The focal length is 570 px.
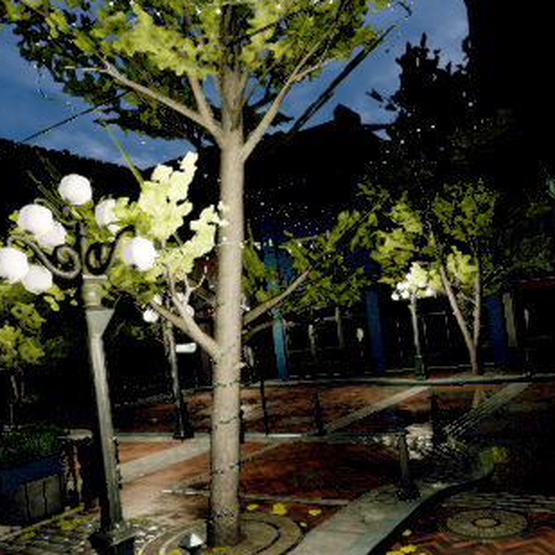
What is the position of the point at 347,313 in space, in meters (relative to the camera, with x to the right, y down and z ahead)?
(3.14, 1.70, 25.41)

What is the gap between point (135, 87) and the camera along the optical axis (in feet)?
18.5

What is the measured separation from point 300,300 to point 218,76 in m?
2.85

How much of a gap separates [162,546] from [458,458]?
4.96 meters

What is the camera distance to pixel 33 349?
19.7m

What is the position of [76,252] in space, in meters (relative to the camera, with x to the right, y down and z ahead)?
(-1.58, -0.18, 4.59)

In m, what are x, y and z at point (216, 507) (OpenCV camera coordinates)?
(-0.66, 2.52, 6.09)

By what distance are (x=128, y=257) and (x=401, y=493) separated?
472cm

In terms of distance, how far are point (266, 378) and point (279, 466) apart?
19.1 meters

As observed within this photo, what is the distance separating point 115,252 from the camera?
446 centimetres

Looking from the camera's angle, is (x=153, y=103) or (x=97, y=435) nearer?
(x=97, y=435)

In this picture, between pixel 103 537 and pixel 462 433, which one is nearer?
pixel 103 537

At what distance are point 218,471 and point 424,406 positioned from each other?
9688mm

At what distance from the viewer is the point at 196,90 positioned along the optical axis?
18.9 feet

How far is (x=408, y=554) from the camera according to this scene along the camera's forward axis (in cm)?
564

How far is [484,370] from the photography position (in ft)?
62.4

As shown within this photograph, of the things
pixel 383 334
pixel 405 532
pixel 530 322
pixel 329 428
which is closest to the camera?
pixel 405 532

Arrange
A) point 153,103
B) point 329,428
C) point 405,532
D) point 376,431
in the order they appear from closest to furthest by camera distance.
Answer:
1. point 405,532
2. point 153,103
3. point 376,431
4. point 329,428

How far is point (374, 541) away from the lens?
18.7 feet

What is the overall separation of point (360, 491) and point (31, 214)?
555cm

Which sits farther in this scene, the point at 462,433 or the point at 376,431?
the point at 376,431

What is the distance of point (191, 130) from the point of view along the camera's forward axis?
688cm

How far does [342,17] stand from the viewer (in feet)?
18.5
